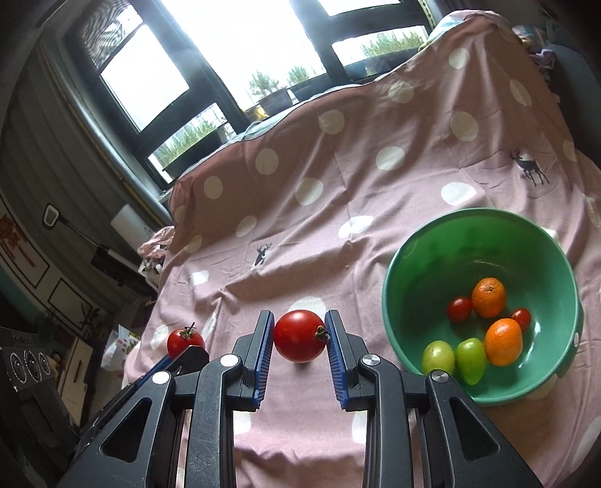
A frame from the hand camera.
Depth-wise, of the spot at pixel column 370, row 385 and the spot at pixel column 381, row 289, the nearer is the spot at pixel column 370, row 385.
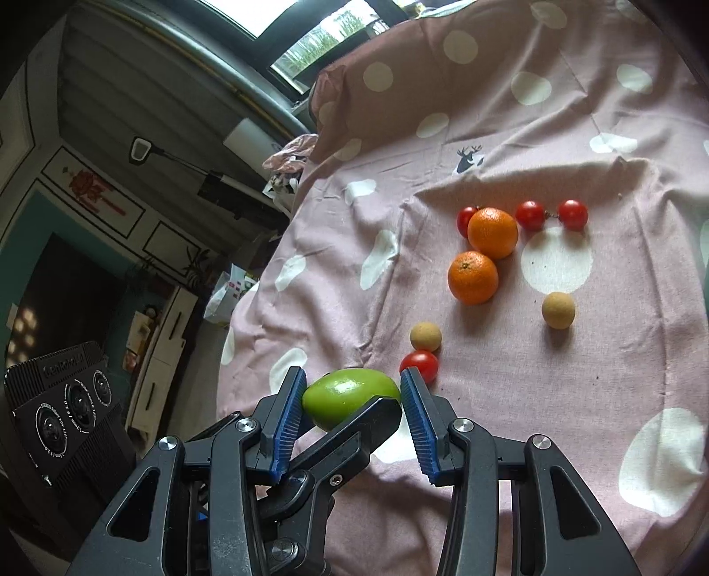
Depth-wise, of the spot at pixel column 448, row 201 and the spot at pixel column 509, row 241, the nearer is the spot at pixel column 509, row 241.
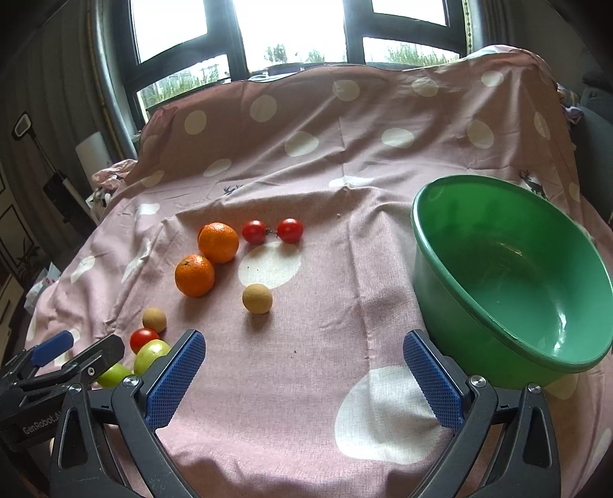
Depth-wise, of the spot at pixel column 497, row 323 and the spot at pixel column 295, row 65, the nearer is the spot at pixel column 497, row 323.
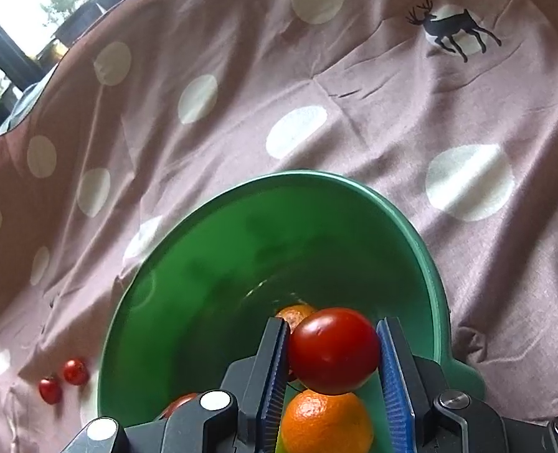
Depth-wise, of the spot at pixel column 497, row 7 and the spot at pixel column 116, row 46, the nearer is the spot at pixel column 497, row 7.
